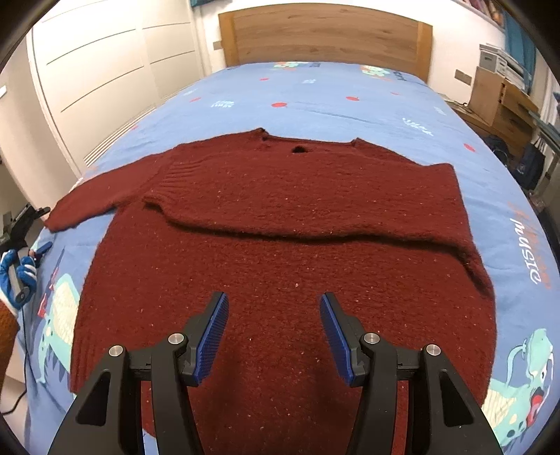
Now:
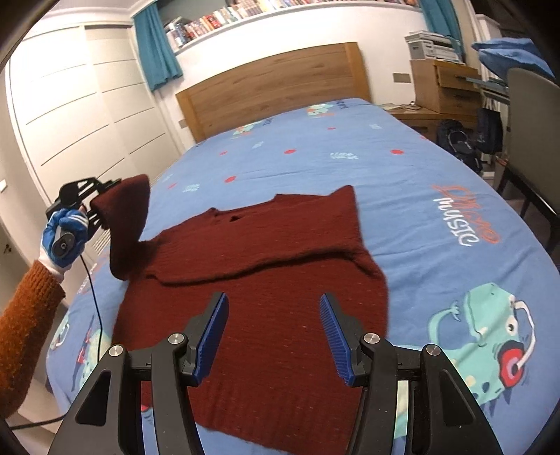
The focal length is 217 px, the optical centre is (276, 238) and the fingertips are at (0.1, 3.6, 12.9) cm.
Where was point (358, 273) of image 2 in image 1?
[468, 282]
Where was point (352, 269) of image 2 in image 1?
[463, 275]
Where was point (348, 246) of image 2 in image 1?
[468, 244]
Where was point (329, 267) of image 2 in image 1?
[442, 264]
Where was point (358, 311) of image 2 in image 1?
[471, 333]
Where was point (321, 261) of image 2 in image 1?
[432, 253]
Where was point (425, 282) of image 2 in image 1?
[509, 310]
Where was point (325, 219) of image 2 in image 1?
[432, 196]
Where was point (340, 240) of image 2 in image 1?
[458, 234]
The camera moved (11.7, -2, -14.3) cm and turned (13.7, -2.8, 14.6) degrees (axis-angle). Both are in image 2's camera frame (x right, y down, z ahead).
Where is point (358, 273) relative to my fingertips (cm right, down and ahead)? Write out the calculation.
In image 1: (468, 282)
Lens distortion: too large to triangulate
Depth ≈ 28.5 cm
Right of the camera ≈ 11.3 cm
Down from the camera ≈ 4.9 cm
From the fingertips = (right, down, depth) - fingertips = (11.3, 4.9, 28.5) - (0.1, 3.6, 12.9) = (11.2, 1.3, 15.6) cm
Between the fingers? no
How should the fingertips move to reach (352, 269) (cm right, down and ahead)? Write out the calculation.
In image 1: (463, 275)
Lens distortion: too large to triangulate
Depth ≈ 29.4 cm
Right of the camera ≈ 10.8 cm
Down from the camera ≈ 4.4 cm
From the fingertips = (right, down, depth) - fingertips = (10.8, 4.4, 29.4) - (0.1, 3.6, 12.9) = (10.7, 0.8, 16.5) cm
Between the fingers? no
